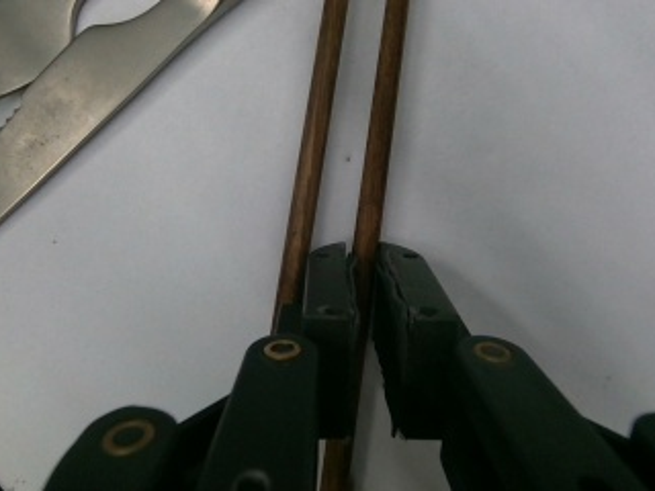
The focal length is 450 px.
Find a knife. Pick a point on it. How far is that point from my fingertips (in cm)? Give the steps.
Where the fingertips would meet: at (352, 280), depth ≈ 11.2 cm
Knife: at (117, 56), depth ≈ 11.1 cm
Forward = object depth − fingertip depth = 11.1 − 11.2 = -0.1 cm
Right of the fingertips ≈ -5.9 cm
Down from the fingertips ≈ -5.6 cm
Distance = √(forward² + right² + down²) = √((-0.1)² + (-5.9)² + (-5.6)²) = 8.1 cm
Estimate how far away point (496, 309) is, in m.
0.11
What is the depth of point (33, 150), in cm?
11.2
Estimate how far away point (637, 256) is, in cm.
10.7
